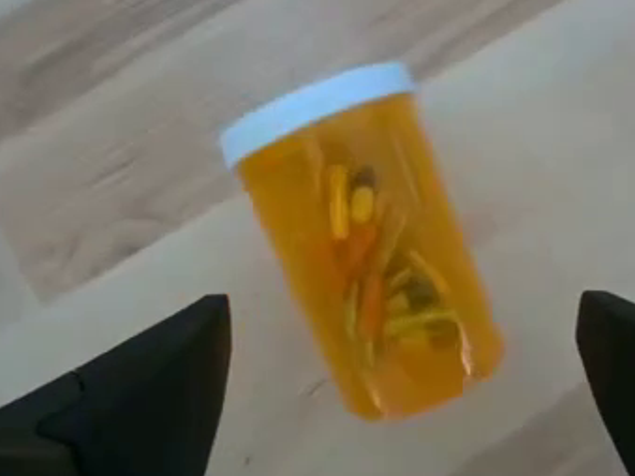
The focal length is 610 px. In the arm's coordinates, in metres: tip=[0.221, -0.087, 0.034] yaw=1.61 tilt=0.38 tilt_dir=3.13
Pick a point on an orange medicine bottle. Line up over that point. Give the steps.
Orange medicine bottle: at (362, 255)
Where the gripper would land: (393, 306)
Error right in the image ≈ -0.007 m
Error up in the image ≈ 0.010 m
Image right, in the arm's axes = (cos(yaw), sin(yaw)) = (cos(1.61), sin(1.61)) = (-0.039, 0.999)
Image up, in the arm's axes = (-sin(yaw), cos(yaw)) = (-0.999, -0.039)
Move = error right * image right + error up * image up = -0.007 * (-0.039, 0.999) + 0.010 * (-0.999, -0.039) = (-0.010, -0.007) m
Goal = tip + move = (0.221, -0.087) + (-0.010, -0.007) = (0.211, -0.094) m
Distance to move = sqrt((-0.010)^2 + (-0.007)^2) = 0.012 m
Lined up before the move (within 0.02 m)? 0.012 < 0.02, so yes
